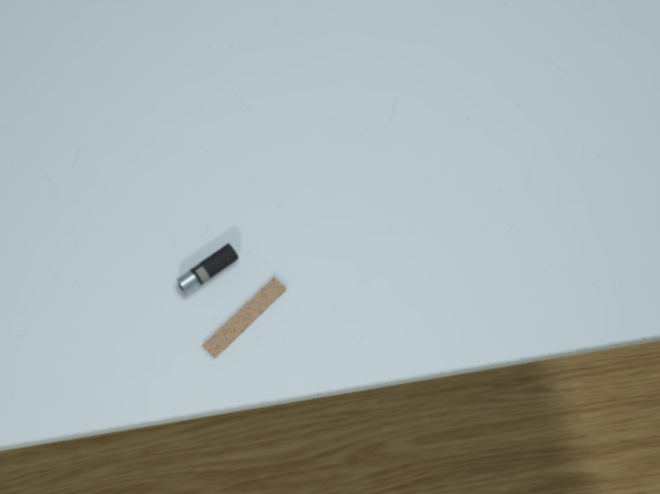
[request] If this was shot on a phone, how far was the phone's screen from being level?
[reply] approximately 22 deg
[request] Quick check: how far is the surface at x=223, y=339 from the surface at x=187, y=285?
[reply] approximately 70mm
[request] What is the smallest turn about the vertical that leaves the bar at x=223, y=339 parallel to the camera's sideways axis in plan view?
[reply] approximately 47 deg
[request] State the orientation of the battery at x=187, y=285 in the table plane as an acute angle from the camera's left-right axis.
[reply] approximately 38 deg
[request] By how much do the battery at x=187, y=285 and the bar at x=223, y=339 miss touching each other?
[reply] approximately 41mm
